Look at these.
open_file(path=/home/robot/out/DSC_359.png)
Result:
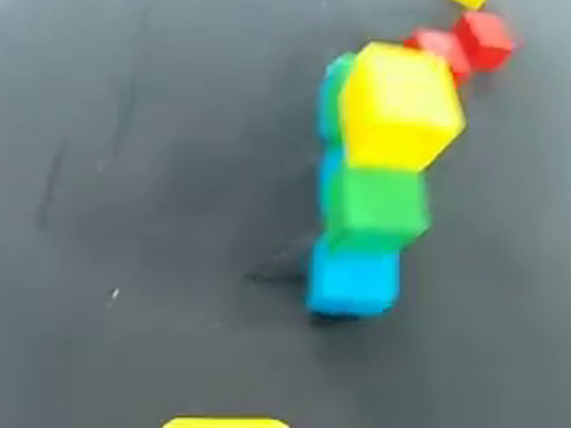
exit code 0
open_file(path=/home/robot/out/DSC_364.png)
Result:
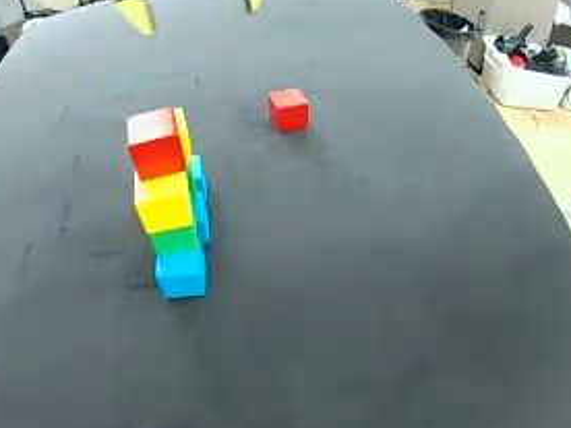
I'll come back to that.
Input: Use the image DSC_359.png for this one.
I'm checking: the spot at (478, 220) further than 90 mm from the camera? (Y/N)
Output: Y.
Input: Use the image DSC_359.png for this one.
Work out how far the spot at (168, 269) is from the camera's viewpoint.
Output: Around 194 mm.
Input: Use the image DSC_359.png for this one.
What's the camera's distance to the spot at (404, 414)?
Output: Around 188 mm.
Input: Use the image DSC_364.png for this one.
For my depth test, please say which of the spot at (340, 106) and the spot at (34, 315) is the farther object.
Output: The spot at (340, 106).
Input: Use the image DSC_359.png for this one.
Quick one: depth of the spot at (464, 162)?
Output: Around 247 mm.
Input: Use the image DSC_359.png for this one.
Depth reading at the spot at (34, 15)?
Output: Around 244 mm.
